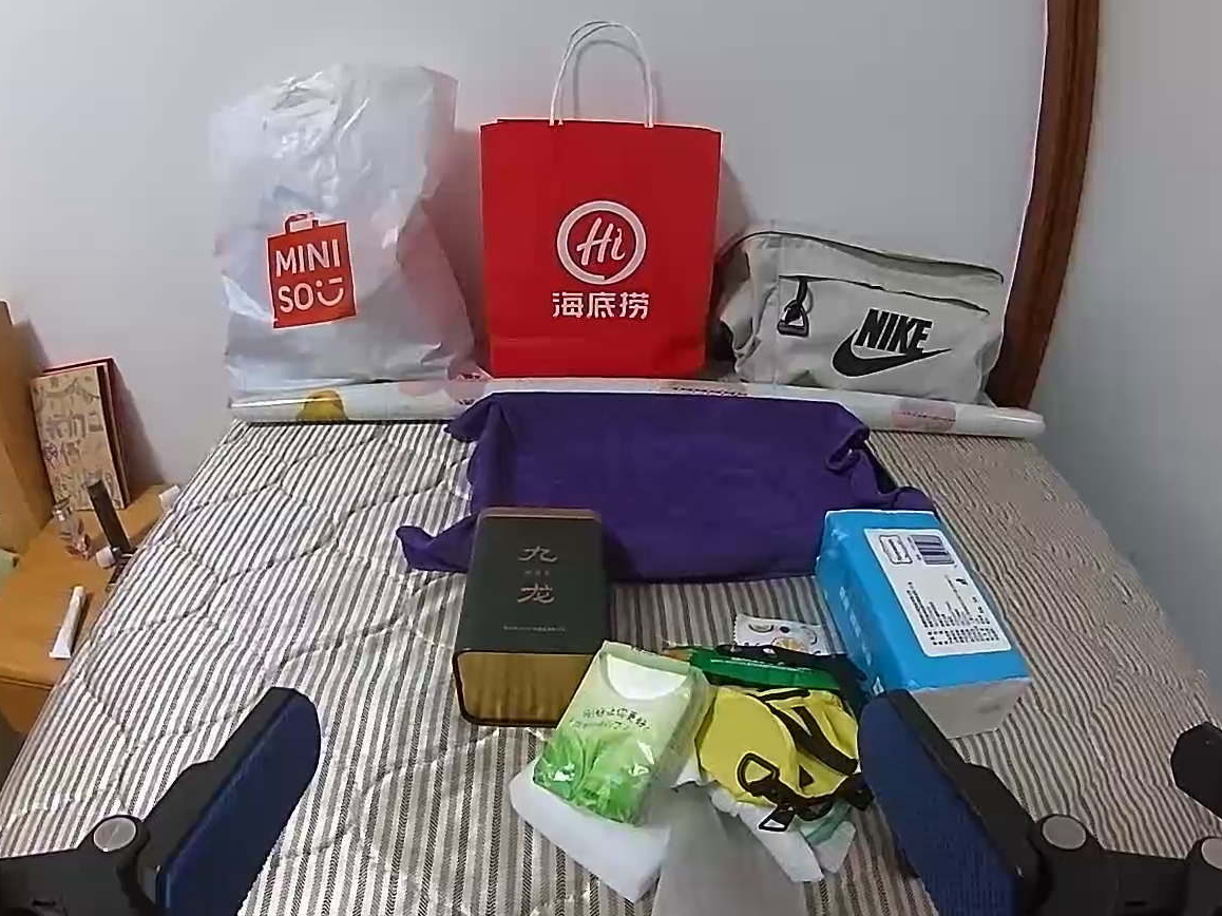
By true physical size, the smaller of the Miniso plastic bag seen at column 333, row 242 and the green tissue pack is the green tissue pack.
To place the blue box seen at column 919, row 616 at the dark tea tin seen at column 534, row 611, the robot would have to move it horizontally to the left in the image.
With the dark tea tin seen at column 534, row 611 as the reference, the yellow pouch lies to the right in the picture.
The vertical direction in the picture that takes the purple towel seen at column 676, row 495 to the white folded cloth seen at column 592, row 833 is down.
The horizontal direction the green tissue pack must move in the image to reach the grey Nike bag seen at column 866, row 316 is right.
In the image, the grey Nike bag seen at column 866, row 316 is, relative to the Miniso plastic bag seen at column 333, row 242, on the right.
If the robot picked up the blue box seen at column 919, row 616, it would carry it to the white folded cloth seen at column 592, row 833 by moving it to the left in the frame.
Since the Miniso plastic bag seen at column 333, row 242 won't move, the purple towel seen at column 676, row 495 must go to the left in the image to meet it.
